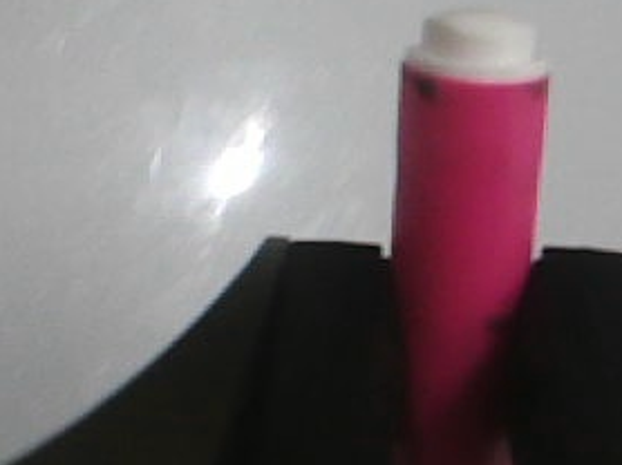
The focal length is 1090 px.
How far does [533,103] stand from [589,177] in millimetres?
242

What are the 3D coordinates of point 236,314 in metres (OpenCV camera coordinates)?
(-0.007, 0.007, 0.103)

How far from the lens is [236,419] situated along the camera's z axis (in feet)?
0.288

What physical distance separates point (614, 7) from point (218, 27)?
13.4 cm

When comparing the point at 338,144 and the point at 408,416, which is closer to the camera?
the point at 408,416

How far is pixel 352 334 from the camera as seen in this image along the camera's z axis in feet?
0.337

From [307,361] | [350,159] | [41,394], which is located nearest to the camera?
[307,361]

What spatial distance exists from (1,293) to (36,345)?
0.065ft

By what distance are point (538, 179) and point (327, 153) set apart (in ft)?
0.787

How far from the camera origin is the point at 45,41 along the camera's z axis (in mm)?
368

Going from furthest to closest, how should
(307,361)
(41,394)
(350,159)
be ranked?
(350,159) → (41,394) → (307,361)

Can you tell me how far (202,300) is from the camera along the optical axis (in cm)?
32.9

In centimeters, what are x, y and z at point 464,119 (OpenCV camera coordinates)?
(1.4, -1.0, 10.0)

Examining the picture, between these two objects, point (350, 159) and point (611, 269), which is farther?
point (350, 159)

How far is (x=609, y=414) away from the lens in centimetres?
8.9

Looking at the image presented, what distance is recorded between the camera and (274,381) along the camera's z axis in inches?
3.81

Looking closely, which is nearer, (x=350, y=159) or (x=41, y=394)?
(x=41, y=394)

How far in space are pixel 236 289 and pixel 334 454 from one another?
0.026 m

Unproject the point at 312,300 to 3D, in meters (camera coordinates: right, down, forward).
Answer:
(0.000, 0.006, 0.108)

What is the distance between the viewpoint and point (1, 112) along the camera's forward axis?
14.13 inches

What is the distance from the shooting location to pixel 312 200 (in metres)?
0.339

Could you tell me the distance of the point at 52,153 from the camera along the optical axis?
1.155ft
